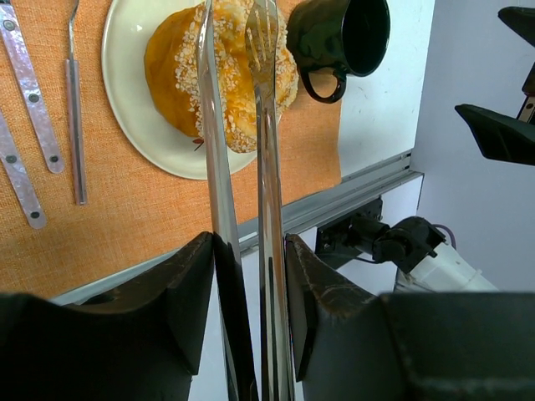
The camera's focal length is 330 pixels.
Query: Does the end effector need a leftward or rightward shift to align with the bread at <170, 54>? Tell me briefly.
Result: Pretty sure it's left.
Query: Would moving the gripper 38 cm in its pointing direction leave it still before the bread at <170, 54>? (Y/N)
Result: N
